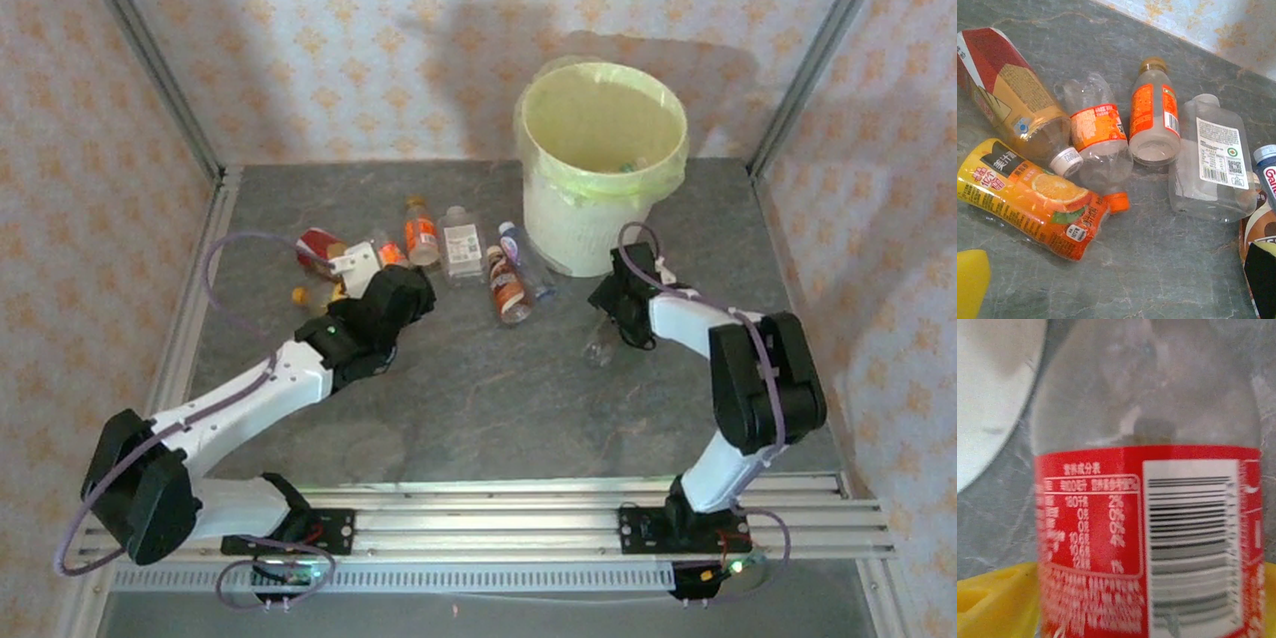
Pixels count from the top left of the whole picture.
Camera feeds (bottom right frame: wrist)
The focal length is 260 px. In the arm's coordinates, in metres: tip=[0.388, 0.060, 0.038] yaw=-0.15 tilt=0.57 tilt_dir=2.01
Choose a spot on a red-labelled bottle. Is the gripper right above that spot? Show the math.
Red-labelled bottle: pixel (1146, 518)
Spot straight below the gripper: (1146, 574)
Offset right in the image: about 0.012 m
Offset up in the image: about 0.026 m
Image right, in the arm's axes = (cos(yaw), sin(yaw)) = (cos(-0.15), sin(-0.15)) = (0.989, -0.149)
Image up, in the arm's axes = (-sin(yaw), cos(yaw)) = (0.149, 0.989)
Move = offset right * image right + offset up * image up = 0.012 * (0.989, -0.149) + 0.026 * (0.149, 0.989) = (0.016, 0.024) m
Target = tip + move = (0.388, 0.060) + (0.016, 0.024) = (0.404, 0.084) m
Distance to move = sqrt(0.016^2 + 0.024^2) = 0.029 m
Lined up (within 0.02 m)? 0.029 >= 0.02, so no
